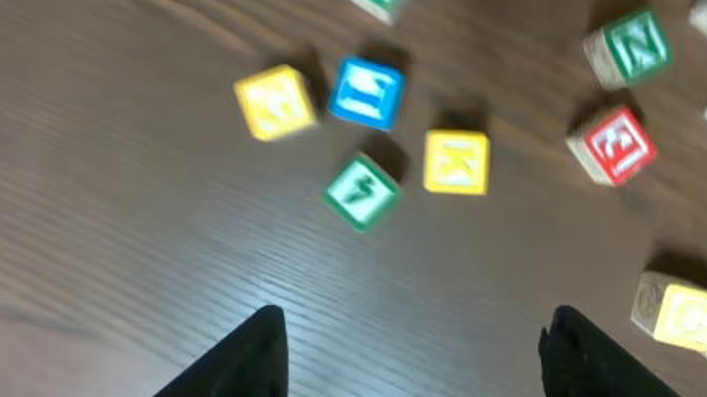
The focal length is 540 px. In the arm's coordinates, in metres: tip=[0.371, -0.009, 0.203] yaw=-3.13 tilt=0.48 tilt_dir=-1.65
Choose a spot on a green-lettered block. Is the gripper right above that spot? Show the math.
Green-lettered block: at (364, 189)
Where the gripper would land: (390, 219)
Gap right in the picture ≈ -0.014 m
Gap up in the picture ≈ 0.018 m
Picture right, in the arm's axes = (cos(yaw), sin(yaw)) = (cos(-3.13), sin(-3.13)) = (-1.000, -0.012)
Picture up, in the arm's axes = (-sin(yaw), cos(yaw)) = (0.012, -1.000)
Move = gap right · picture right + gap up · picture up = -0.014 · (-1.000, -0.012) + 0.018 · (0.012, -1.000) = (0.014, -0.018) m
Goal = tip + move = (0.371, -0.009) + (0.014, -0.018) = (0.385, -0.027) m
Distance to move = √(0.014² + (-0.018)²) = 0.023 m
Lined up (within 0.02 m)? 0.023 ≥ 0.02, so no
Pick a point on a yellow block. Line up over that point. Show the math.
Yellow block: at (273, 92)
Where the gripper would land: (390, 219)
Gap right in the picture ≈ -0.061 m
Gap up in the picture ≈ 0.066 m
Picture right, in the arm's axes = (cos(yaw), sin(yaw)) = (cos(-3.13), sin(-3.13)) = (-1.000, -0.012)
Picture up, in the arm's axes = (-sin(yaw), cos(yaw)) = (0.012, -1.000)
Move = gap right · picture right + gap up · picture up = -0.061 · (-1.000, -0.012) + 0.066 · (0.012, -1.000) = (0.062, -0.065) m
Goal = tip + move = (0.371, -0.009) + (0.062, -0.065) = (0.433, -0.074) m
Distance to move = √(0.062² + (-0.065)²) = 0.090 m
Already lined up (within 0.02 m)? 0.090 ≥ 0.02, so no
